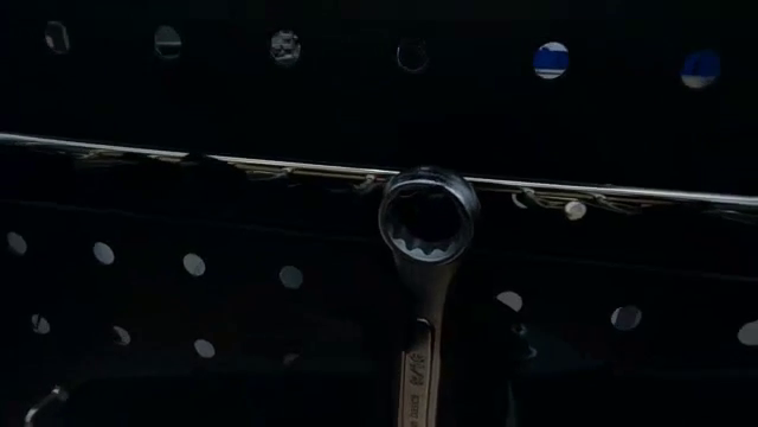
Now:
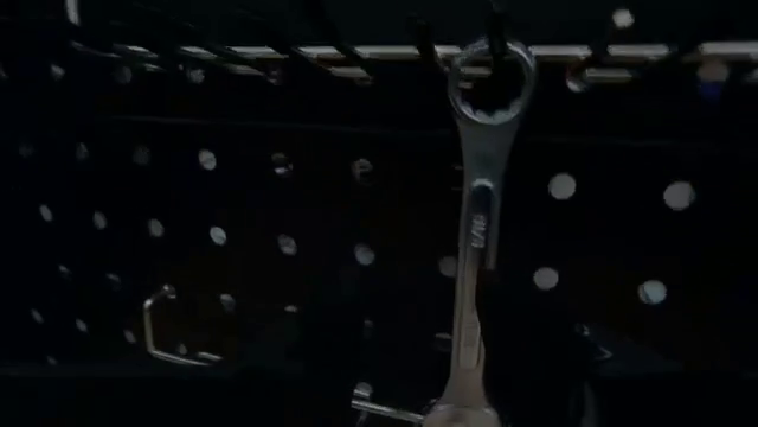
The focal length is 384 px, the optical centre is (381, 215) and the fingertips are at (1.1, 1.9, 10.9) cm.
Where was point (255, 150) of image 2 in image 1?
[159, 244]
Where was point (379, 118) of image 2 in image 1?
[308, 220]
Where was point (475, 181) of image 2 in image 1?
[414, 318]
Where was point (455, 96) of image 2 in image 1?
[386, 230]
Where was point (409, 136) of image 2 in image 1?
[343, 242]
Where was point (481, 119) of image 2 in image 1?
[416, 255]
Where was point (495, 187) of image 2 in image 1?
[435, 320]
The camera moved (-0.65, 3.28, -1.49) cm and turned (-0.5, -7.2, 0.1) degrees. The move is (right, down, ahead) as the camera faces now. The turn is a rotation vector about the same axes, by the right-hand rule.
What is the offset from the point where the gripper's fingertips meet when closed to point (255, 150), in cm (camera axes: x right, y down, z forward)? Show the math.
Match in image 1: (159, 244)
Lens distortion: small
Without the rotation = (159, 244) rotated by (0.5, 7.2, -0.1) degrees = (219, 239)
Shift in y = 239 − 150 = 89 px
Pixels from centre = 239 − 215 = 24 px
Depth = (focal length × move down − pixels from centre × move ahead) ÷ shift = (384 × 3.28 − 24 × (-1.49)) ÷ 89 = (1259.52 − (-35.76)) ÷ 89 = 1295.28 ÷ 89 = 14.6 cm
Right of the camera = (x − centre x) × depth ÷ focal length = (255 − 381) × 14.6 ÷ 384 = -4.8 cm
Down from the camera = (y − centre y) × depth ÷ focal length = (150 − 215) × 14.6 ÷ 384 = -2.5 cm
From the fingertips = (right, down, depth) − fingertips = (-4.8, -2.5, 14.6) − (1.1, 1.9, 10.9) = (-5.9, -4.4, 3.7) cm
Would the fingertips close on that exact spot? no
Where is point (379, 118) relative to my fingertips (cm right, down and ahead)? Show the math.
Match in image 1: (308, 220)
Lens distortion: small
Without the rotation = (308, 220) rotated by (0.5, 7.2, -0.1) degrees = (357, 217)
Shift in y = 217 − 118 = 99 px
Pixels from centre = 217 − 215 = 2 px
Depth = (focal length × move down − pixels from centre × move ahead) ÷ shift = (384 × 3.28 − 2 × (-1.49)) ÷ 99 = (1259.52 − (-2.98)) ÷ 99 = 1262.5 ÷ 99 = 12.8 cm
Right of the camera = (x − centre x) × depth ÷ focal length = (379 − 381) × 12.8 ÷ 384 = -0.1 cm
Down from the camera = (y − centre y) × depth ÷ focal length = (118 − 215) × 12.8 ÷ 384 = -3.2 cm
From the fingertips = (right, down, depth) − fingertips = (-0.1, -3.2, 12.8) − (1.1, 1.9, 10.9) = (-1.2, -5.1, 1.9) cm
Would the fingertips close on that exact spot? no
